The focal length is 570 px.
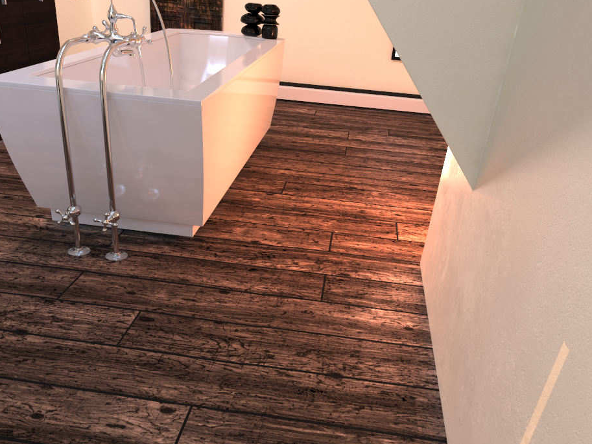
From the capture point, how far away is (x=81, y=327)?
1.84 meters

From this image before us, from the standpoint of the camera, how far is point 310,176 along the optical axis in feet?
11.1

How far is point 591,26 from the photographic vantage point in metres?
0.98

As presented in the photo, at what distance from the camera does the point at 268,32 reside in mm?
3784

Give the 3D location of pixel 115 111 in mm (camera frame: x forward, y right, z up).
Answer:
(2055, -643, 393)

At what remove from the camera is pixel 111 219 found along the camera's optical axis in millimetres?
2164

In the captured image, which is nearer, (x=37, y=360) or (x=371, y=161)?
(x=37, y=360)

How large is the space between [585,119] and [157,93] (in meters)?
1.49

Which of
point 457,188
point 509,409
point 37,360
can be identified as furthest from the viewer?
point 457,188

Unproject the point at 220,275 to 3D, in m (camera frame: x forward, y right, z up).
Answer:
(2.23, -0.29, -0.21)

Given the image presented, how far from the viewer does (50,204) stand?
243 centimetres

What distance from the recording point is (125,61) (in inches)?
120

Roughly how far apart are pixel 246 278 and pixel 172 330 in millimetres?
429

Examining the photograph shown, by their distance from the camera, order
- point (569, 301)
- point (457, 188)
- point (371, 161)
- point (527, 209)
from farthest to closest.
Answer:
point (371, 161), point (457, 188), point (527, 209), point (569, 301)

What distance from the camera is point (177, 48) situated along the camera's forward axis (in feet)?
12.7

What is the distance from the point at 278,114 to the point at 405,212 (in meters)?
2.09

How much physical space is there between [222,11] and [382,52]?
1466mm

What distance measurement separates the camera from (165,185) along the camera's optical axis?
7.38ft

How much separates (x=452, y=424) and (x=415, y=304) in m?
0.68

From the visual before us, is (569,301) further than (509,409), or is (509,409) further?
(509,409)

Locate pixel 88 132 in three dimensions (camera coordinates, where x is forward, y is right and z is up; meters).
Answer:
(2.13, -0.77, 0.33)

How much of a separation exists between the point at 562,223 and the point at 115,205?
1672 millimetres

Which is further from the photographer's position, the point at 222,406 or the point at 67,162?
the point at 67,162
